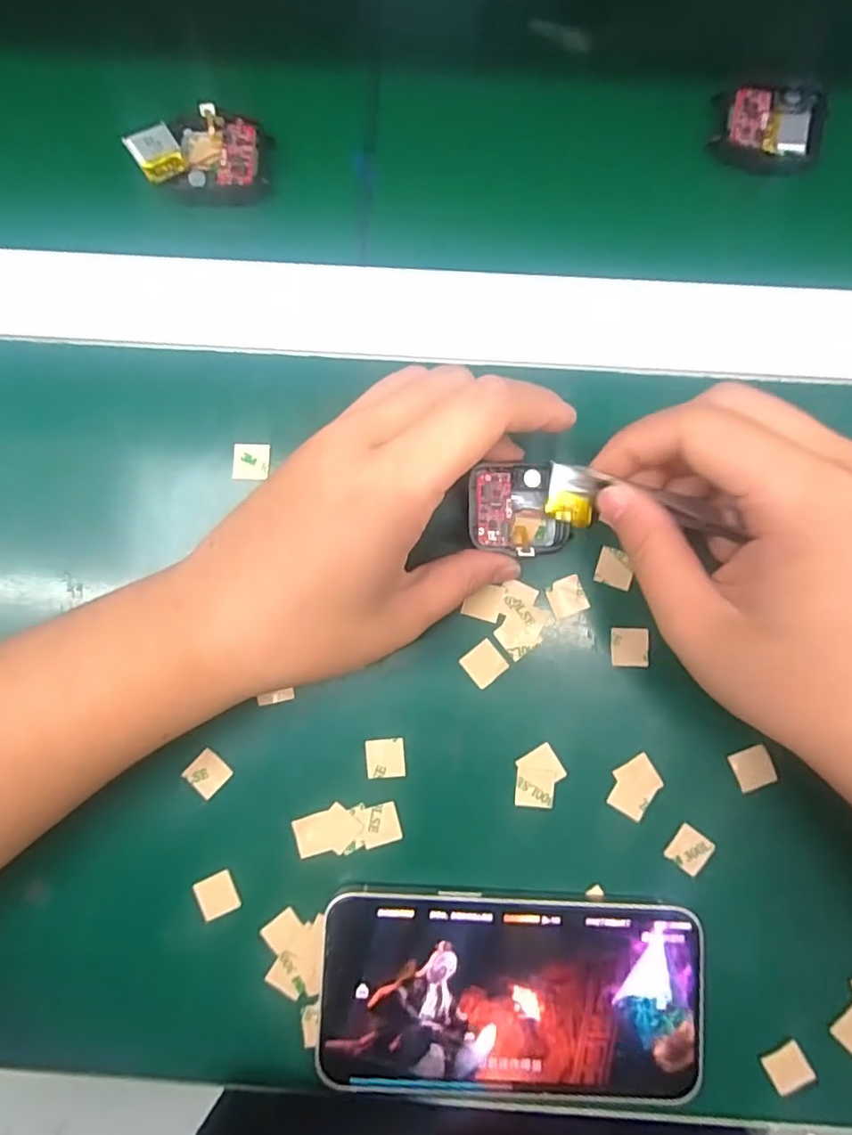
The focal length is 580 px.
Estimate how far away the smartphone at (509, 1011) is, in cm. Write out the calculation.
Edges: (322, 989), (700, 1011)
Real size across the line of sight ≈ 14.7 cm
Size in pixels = sqrt((700 - 322)^2 + (1011 - 989)^2) = 379 px
Depth = focal length * real size / size in pixels = 580 * 14.7 / 379 = 22.5 cm
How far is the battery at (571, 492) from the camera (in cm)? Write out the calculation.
Edges: (584, 467), (574, 528)
Real size across the line of sight ≈ 2.4 cm
Size in pixels = sqrt((584 - 574)^2 + (528 - 467)^2) = 62 px
Depth = focal length * real size / size in pixels = 580 * 2.4 / 62 = 22.5 cm
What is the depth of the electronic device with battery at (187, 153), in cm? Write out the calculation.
Edges: (122, 137), (264, 194)
Real size across the line of sight ≈ 6.7 cm
Size in pixels = sqrt((264 - 122)^2 + (194 - 137)^2) = 153 px
Depth = focal length * real size / size in pixels = 580 * 6.7 / 153 = 25.4 cm
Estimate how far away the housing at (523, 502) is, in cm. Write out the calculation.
Edges: (468, 529), (572, 529)
Real size across the line of sight ≈ 4.3 cm
Size in pixels = 572 - 468 = 104 px
Depth = focal length * real size / size in pixels = 580 * 4.3 / 104 = 24.0 cm
